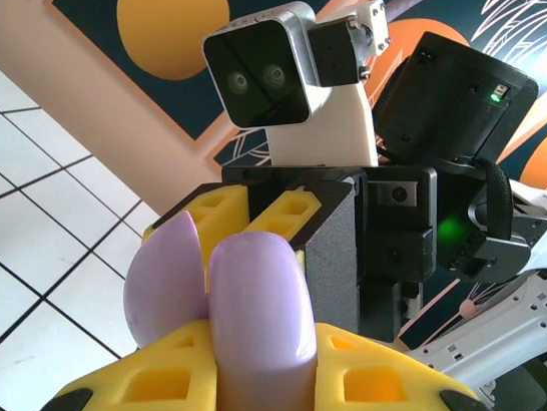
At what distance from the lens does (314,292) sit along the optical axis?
0.115m

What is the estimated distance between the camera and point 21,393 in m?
0.269

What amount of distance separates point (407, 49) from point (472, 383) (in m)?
0.483

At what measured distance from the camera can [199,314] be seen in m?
0.087

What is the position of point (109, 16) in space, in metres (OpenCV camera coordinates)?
(-0.259, -0.299, 0.610)

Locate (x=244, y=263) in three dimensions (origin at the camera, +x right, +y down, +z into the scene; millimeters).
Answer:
(-6, 11, 78)

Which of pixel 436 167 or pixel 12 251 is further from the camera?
pixel 12 251

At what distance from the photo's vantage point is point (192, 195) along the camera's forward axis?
0.163m

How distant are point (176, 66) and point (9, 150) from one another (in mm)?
291

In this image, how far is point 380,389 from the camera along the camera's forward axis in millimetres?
72

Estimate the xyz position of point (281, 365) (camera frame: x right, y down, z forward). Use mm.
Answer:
(1, 27, 68)

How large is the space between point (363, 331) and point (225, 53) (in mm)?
125

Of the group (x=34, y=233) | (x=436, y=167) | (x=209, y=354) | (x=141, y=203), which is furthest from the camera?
(x=141, y=203)

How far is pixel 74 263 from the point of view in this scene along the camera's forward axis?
0.402 m

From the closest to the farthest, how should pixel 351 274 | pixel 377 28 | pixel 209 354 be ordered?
1. pixel 209 354
2. pixel 351 274
3. pixel 377 28

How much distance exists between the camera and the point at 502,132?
21.3 cm

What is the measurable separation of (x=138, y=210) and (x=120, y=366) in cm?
54.6

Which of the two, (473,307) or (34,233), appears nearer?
(34,233)

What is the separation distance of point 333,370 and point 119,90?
665mm

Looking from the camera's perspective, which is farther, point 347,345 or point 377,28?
point 377,28

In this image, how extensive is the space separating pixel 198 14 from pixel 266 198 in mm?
545

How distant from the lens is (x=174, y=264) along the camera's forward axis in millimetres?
88

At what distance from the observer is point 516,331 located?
1.332 ft
